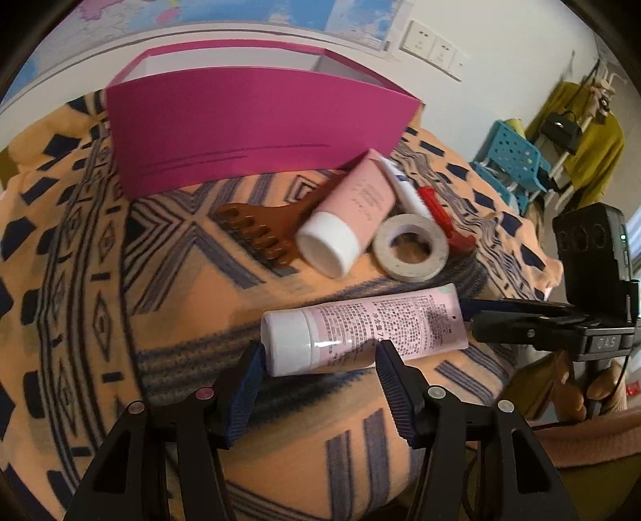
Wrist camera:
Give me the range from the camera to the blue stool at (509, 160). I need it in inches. 25.1
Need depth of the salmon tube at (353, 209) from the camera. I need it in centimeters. 16.8
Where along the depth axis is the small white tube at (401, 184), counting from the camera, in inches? 8.2
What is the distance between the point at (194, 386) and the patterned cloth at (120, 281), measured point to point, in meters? 0.086
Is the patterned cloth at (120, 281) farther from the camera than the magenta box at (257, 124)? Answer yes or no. No
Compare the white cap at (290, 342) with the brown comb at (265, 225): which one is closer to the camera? white cap
